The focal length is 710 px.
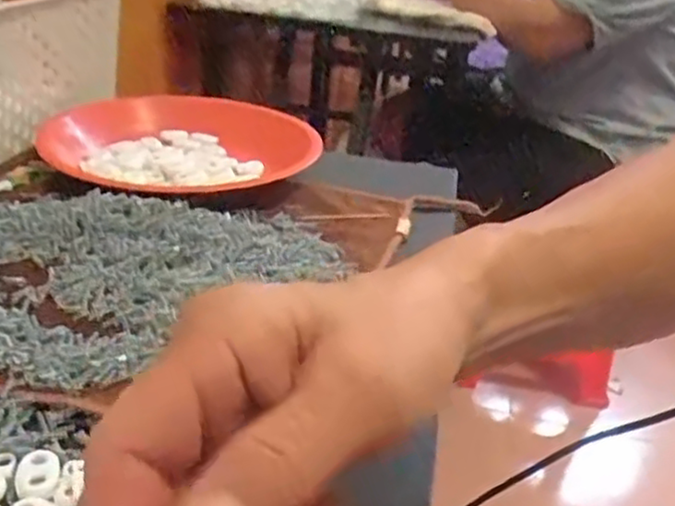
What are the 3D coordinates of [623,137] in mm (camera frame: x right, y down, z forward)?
(520, -210, 1297)

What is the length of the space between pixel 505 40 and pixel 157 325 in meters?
1.019

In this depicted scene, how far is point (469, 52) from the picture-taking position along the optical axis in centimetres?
120.7

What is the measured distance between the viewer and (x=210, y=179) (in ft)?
1.638

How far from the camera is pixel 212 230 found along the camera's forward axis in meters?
0.425

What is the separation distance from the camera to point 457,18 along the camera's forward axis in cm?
120.4

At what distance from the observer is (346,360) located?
0.181 meters

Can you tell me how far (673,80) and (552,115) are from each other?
23.6 cm

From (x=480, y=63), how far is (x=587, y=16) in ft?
0.598

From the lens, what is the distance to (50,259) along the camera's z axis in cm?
40.9

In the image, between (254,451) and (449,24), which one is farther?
(449,24)

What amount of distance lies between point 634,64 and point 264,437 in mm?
1223

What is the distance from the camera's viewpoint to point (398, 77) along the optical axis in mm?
1218

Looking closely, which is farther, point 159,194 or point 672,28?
point 672,28

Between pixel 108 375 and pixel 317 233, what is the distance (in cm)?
17.7

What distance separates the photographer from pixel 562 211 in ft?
0.933

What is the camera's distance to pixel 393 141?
4.035 feet

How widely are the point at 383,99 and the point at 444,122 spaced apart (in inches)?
4.80

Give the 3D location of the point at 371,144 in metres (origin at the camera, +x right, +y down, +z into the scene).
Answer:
(0.059, -0.190, 1.251)

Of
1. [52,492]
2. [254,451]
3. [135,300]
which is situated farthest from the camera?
[135,300]

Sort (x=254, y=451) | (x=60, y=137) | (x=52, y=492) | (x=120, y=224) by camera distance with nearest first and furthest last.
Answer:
1. (x=254, y=451)
2. (x=52, y=492)
3. (x=120, y=224)
4. (x=60, y=137)

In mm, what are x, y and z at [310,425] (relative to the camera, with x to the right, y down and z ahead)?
(-6, 41, 170)

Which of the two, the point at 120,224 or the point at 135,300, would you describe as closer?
the point at 135,300
